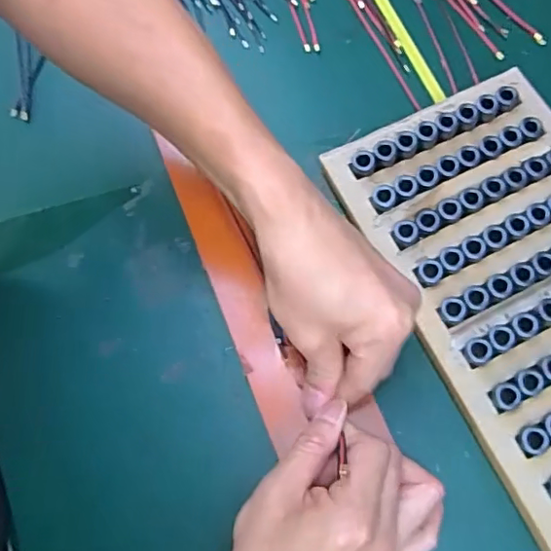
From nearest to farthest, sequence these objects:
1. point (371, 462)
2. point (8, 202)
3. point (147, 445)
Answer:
point (371, 462) < point (147, 445) < point (8, 202)

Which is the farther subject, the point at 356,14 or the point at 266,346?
the point at 356,14

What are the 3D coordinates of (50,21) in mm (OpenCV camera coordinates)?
(-111, -127, 307)

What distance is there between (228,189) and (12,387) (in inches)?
8.69

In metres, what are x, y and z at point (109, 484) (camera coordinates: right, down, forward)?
(-0.110, 0.142, 0.396)

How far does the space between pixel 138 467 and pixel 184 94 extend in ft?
0.808

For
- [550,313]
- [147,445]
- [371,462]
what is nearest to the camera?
[371,462]

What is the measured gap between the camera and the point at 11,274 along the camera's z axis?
1.426 feet

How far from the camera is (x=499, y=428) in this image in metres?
0.336

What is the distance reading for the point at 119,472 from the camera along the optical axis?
0.397 metres

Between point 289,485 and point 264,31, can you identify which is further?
point 264,31

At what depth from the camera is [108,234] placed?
44.0cm

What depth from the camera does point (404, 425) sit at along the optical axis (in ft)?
1.272

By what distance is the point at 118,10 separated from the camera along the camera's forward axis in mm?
304

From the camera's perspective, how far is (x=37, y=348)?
42.0 cm

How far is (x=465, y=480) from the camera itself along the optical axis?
359mm

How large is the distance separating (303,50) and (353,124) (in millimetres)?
85

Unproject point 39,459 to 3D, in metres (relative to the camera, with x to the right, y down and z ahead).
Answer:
(-0.158, 0.126, 0.406)

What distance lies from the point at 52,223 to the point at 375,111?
0.858ft

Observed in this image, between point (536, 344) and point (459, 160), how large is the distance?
141mm

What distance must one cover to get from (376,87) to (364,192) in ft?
0.362

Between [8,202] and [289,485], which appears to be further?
[8,202]

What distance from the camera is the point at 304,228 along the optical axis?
0.975ft
